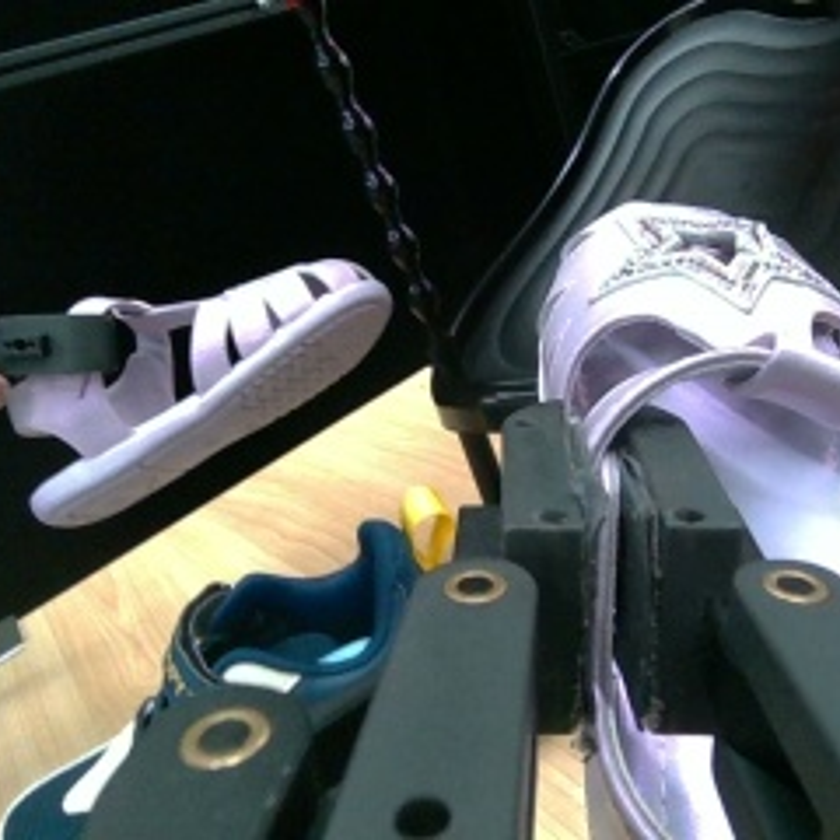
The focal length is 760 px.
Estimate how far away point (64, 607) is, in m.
0.525
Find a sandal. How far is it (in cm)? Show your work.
Location: (292, 327)
Edges: (50, 437), (346, 262)
Size in the image = √((346 − 50)² + (437 − 262)²) = 344 px
Physical size ≈ 14.1 cm
Depth = focal length × physical size / size in the image = 760 × 14.1 / 344 = 31.2 cm
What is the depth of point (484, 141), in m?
1.485
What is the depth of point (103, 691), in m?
0.427
